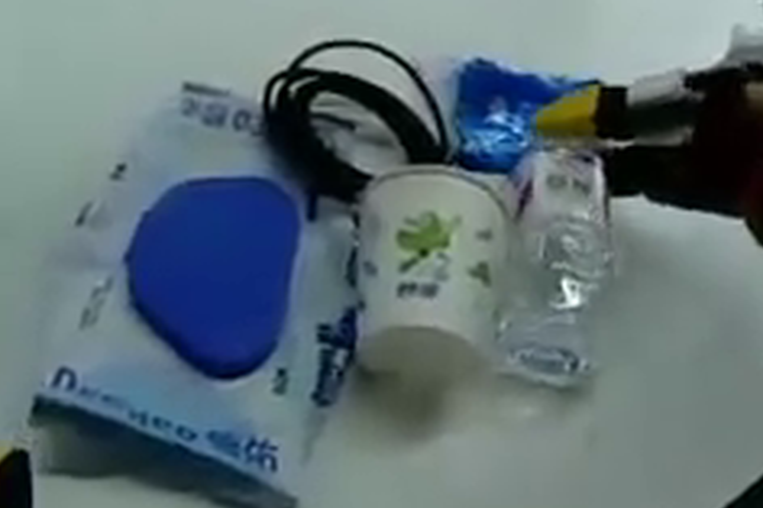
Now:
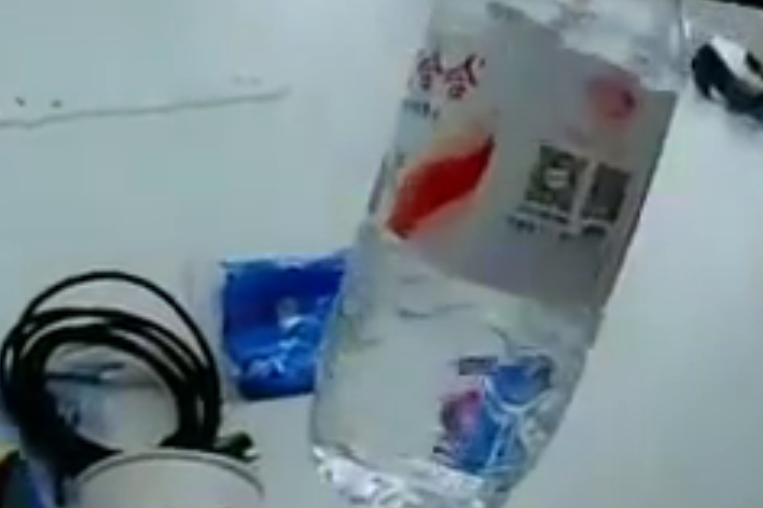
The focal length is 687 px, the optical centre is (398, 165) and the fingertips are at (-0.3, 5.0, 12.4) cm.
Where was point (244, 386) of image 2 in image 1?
[460, 157]
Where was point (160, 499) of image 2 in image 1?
[441, 203]
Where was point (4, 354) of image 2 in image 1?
[271, 89]
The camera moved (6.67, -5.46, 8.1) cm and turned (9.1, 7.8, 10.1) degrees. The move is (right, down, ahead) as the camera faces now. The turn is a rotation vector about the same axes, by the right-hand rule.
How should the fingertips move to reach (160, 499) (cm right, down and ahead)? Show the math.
Same point in image 1: (441, 203)
Lens distortion: too large to triangulate
Depth by eye ≈ 20.8 cm
Right of the camera ≈ -8.3 cm
Down from the camera ≈ 11.6 cm
Offset = (right, down, depth) − fingertips = (-8.3, 11.6, 20.8) − (-0.3, 5.0, 12.4) = (-8.0, 6.6, 8.4) cm
Would the fingertips close on that exact spot? no
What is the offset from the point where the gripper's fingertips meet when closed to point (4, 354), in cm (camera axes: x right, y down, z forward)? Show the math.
Same point in image 1: (271, 89)
Lens distortion: too large to triangulate
Depth by eye ≈ 28.2 cm
Right of the camera ≈ -19.0 cm
Down from the camera ≈ 9.1 cm
Offset = (right, down, depth) − fingertips = (-19.0, 9.1, 28.2) − (-0.3, 5.0, 12.4) = (-18.7, 4.1, 15.8) cm
Would the fingertips close on that exact spot? no
